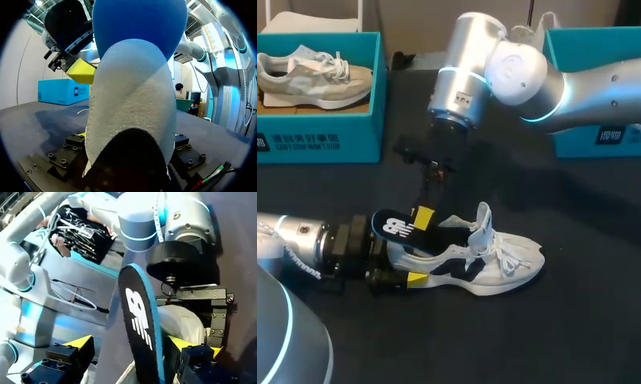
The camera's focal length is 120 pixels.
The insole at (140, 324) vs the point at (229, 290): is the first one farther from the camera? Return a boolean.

false

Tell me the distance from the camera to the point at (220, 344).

0.102 metres

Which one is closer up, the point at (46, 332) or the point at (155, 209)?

the point at (155, 209)

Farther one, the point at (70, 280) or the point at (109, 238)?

the point at (70, 280)

